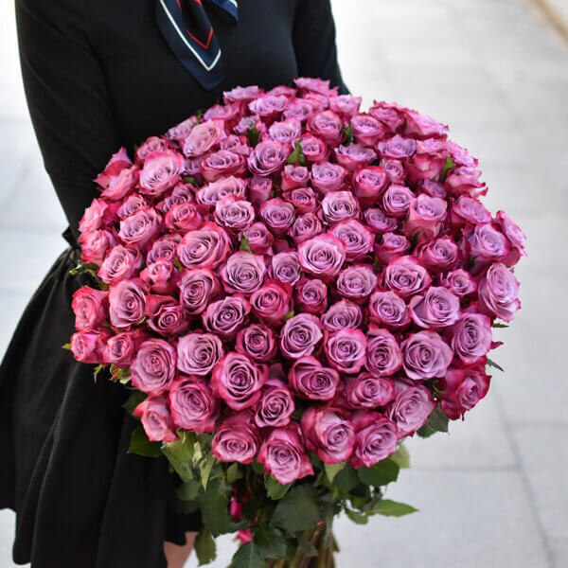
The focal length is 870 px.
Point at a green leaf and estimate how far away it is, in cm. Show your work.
Position in the image: (297, 509)
Opposite edges: (272, 525), (315, 494)
Apparent size = sqrt((315 - 272)^2 + (525 - 494)^2) = 53 px
True size ≈ 6.5 cm
Depth = focal length * true size / apparent size = 870 * 6.5 / 53 = 106.7 cm
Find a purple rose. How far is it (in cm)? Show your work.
Position in the image: (154, 366)
Opposite edges: (149, 394), (160, 339)
Apparent size = sqrt((160 - 149)^2 + (394 - 339)^2) = 56 px
True size ≈ 5.6 cm
Depth = focal length * true size / apparent size = 870 * 5.6 / 56 = 87.0 cm
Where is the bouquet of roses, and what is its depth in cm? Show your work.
Position in the image: (292, 306)
Opposite edges: (235, 563), (341, 97)
Apparent size = sqrt((341 - 235)^2 + (563 - 97)^2) = 478 px
True size ≈ 50.4 cm
Depth = focal length * true size / apparent size = 870 * 50.4 / 478 = 91.7 cm
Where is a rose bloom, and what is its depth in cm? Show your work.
Position in the image: (193, 404)
Opposite edges: (178, 378), (208, 431)
Apparent size = sqrt((208 - 178)^2 + (431 - 378)^2) = 61 px
True size ≈ 6.0 cm
Depth = focal length * true size / apparent size = 870 * 6.0 / 61 = 85.6 cm
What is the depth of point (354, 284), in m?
0.892
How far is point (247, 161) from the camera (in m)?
0.992
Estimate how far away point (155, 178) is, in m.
0.993
